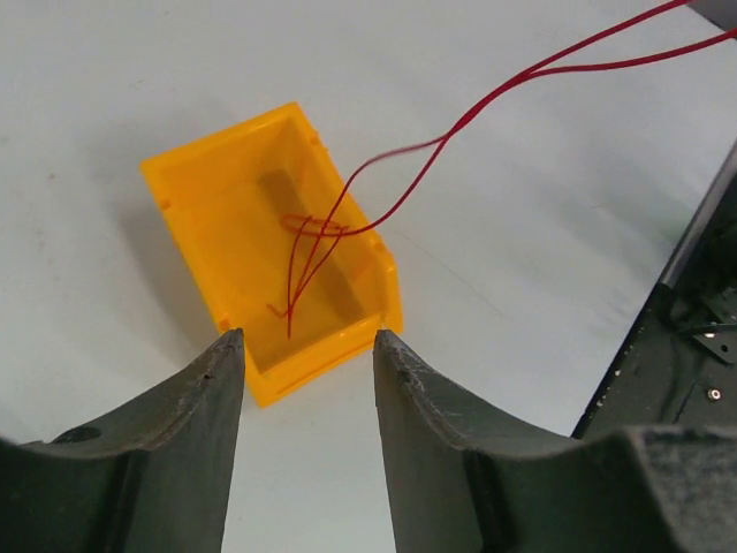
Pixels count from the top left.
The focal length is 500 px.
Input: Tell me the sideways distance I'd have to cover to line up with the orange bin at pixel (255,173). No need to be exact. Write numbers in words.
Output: Left: two inches
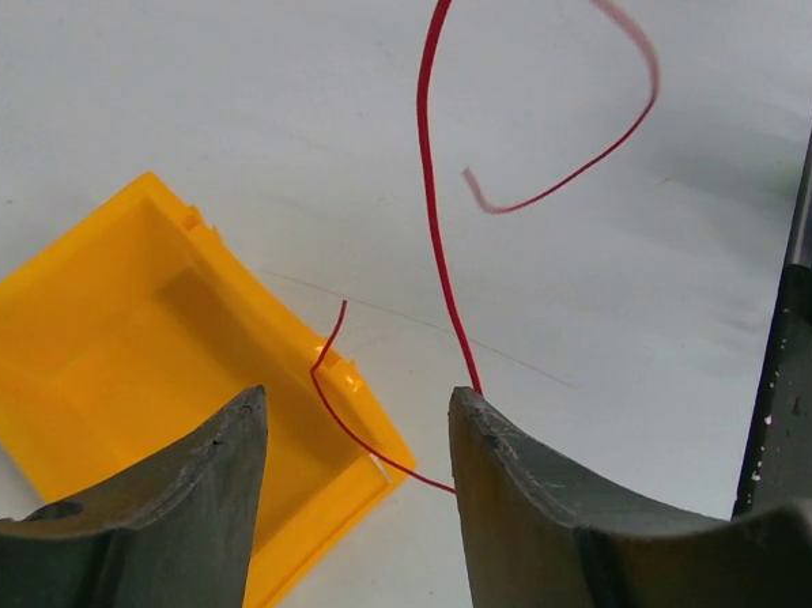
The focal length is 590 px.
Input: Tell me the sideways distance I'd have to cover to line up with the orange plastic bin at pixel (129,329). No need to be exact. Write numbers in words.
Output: Left: five inches
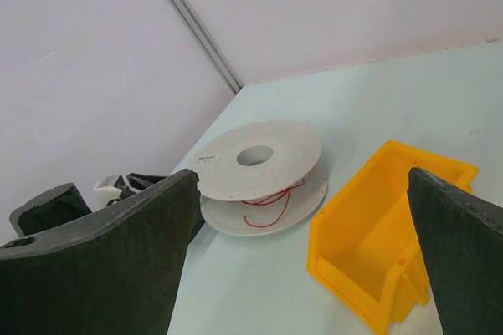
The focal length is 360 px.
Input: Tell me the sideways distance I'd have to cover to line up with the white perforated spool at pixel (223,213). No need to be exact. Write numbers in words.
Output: Left: five inches
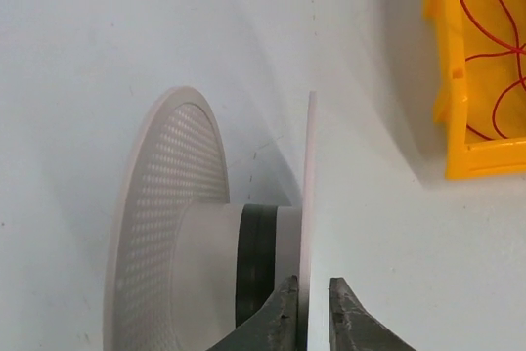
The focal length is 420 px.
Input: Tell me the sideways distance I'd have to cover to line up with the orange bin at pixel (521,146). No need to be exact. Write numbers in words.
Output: Right: five inches
